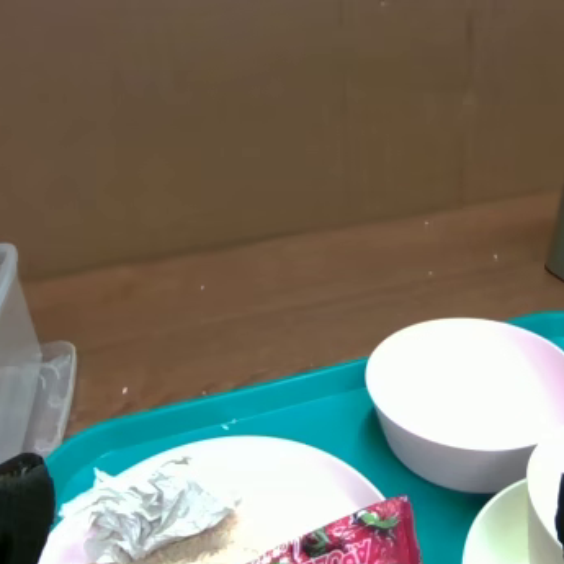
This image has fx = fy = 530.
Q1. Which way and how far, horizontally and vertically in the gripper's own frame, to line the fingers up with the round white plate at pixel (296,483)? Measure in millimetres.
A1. 5 mm left / 154 mm down

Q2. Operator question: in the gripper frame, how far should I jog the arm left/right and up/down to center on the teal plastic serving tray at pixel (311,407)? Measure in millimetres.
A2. 3 mm right / 157 mm down

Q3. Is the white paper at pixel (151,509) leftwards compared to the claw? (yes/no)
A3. yes

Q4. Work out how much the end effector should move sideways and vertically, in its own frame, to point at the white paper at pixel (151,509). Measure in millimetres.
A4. 73 mm left / 127 mm down

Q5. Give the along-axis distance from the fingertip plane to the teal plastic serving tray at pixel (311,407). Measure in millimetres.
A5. ~223 mm

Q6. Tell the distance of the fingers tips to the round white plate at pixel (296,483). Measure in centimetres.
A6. ~21.5 cm

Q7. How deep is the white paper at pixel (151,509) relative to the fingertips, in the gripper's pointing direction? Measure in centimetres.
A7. ~10.8 cm

